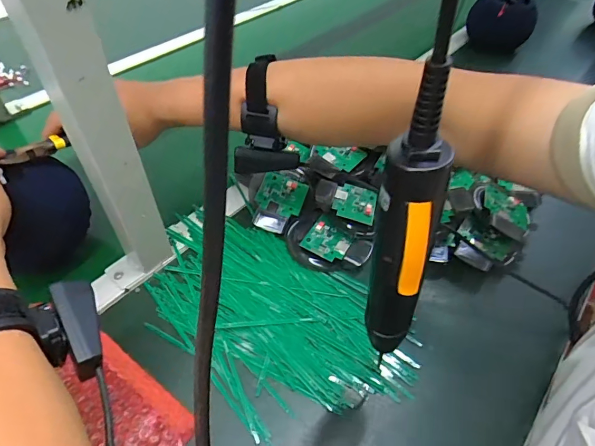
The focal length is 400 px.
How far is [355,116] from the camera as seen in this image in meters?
0.37

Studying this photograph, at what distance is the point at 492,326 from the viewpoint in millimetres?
446

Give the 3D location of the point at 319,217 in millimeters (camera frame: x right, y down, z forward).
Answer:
(29, -6, 509)

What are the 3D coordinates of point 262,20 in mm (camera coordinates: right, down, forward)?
(-90, -531, 1043)

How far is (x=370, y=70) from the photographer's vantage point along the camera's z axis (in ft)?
1.16

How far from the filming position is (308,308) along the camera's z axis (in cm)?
43.6

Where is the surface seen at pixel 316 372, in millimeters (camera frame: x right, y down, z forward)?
(19, 148, 394)

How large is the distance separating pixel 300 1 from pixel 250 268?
88.4 centimetres

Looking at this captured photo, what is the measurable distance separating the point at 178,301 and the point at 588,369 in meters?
0.38

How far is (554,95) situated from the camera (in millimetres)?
313

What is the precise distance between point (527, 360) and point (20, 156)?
0.56 m

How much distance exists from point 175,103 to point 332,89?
0.16 meters

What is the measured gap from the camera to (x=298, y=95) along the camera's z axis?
371 mm

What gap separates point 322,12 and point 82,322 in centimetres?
114.1

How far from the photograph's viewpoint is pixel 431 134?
185mm

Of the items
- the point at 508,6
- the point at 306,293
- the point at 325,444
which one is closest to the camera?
the point at 325,444

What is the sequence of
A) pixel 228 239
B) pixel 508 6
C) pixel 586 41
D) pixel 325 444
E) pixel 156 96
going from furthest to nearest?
pixel 586 41, pixel 508 6, pixel 228 239, pixel 156 96, pixel 325 444

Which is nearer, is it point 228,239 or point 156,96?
point 156,96

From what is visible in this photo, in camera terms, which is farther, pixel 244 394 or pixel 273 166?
pixel 273 166

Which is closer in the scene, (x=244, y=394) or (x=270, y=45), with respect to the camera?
(x=244, y=394)

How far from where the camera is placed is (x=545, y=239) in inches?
19.67

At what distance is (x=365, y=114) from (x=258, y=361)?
0.26 m

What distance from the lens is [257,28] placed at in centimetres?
107.0
